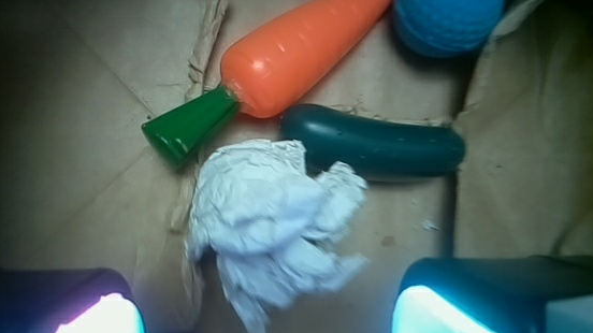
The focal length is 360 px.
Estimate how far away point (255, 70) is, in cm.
11.6
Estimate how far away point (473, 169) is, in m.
0.148
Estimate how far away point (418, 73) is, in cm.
15.2
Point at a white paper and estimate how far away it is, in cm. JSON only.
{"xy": [271, 221], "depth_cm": 8.1}
